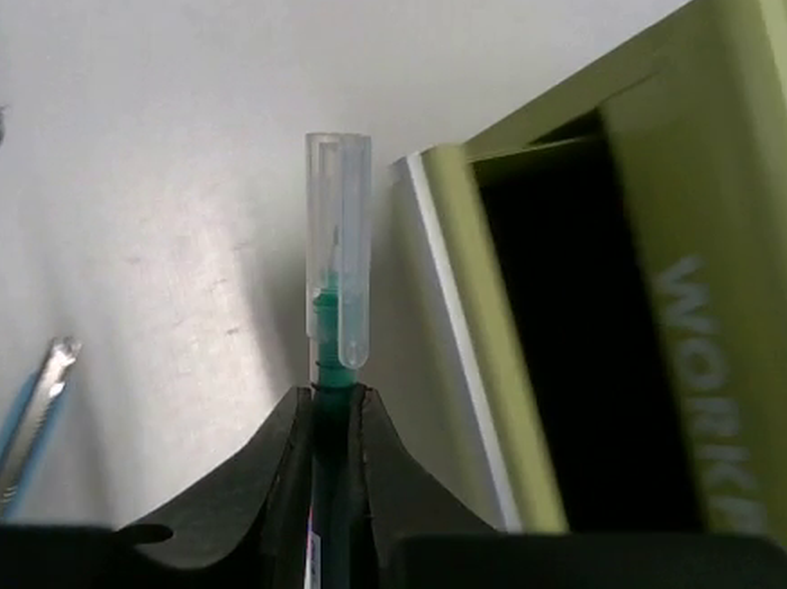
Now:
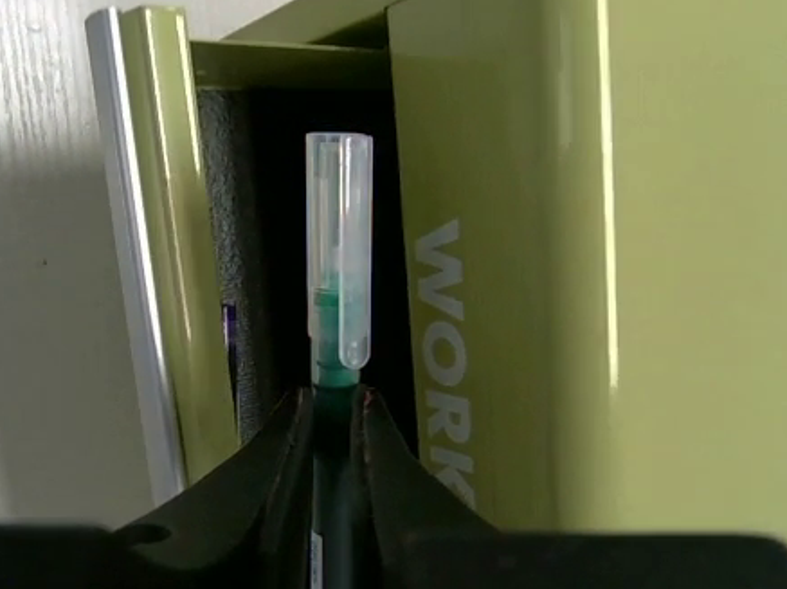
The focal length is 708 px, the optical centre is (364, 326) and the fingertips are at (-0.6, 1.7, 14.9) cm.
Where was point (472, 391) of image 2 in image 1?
[735, 391]
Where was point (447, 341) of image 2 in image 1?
[699, 353]
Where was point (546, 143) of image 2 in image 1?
[762, 179]
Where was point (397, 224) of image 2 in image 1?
[634, 266]
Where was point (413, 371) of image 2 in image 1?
[670, 383]
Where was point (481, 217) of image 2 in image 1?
[711, 247]
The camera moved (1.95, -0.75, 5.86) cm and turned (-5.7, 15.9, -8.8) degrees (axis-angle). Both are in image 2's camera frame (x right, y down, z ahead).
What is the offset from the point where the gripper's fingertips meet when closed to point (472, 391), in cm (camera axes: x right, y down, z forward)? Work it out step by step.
Same point in image 1: (735, 391)
Lens distortion: small
Without the rotation = (735, 391) rotated by (5.7, -15.9, 8.8) degrees = (503, 354)
Disparity in y = 354 − 391 = -37 px
Pixels from centre = 354 − 326 = 28 px
Depth = (focal length × move down − pixels from centre × move ahead) ÷ disparity = (708 × (-0.75) − 28 × 5.86) ÷ (-37) = (-531 − 164.08) ÷ (-37) = -695.08 ÷ (-37) = 18.8 cm
Right of the camera = (x − centre x) × depth ÷ focal length = (472 − 364) × 18.8 ÷ 708 = 2.9 cm
Down from the camera = (y − centre y) × depth ÷ focal length = (391 − 326) × 18.8 ÷ 708 = 1.7 cm
Offset = (right, down, depth) − fingertips = (2.9, 1.7, 18.8) − (-0.6, 1.7, 14.9) = (3.5, 0.0, 3.9) cm
If I closed now, would that point be between the fingertips? no
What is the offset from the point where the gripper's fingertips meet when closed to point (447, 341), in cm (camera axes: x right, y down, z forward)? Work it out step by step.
Same point in image 1: (699, 353)
Lens distortion: small, but the parallax is too slight for a reliable depth
Estimated depth ≈ 19.0 cm
Right of the camera = (x − centre x) × depth ÷ focal length = (447 − 364) × 19.0 ÷ 708 = 2.2 cm
Down from the camera = (y − centre y) × depth ÷ focal length = (341 − 326) × 19.0 ÷ 708 = 0.4 cm
Offset = (right, down, depth) − fingertips = (2.2, 0.4, 19.0) − (-0.6, 1.7, 14.9) = (2.8, -1.3, 4.1) cm
If I closed now, would that point be between the fingertips? no
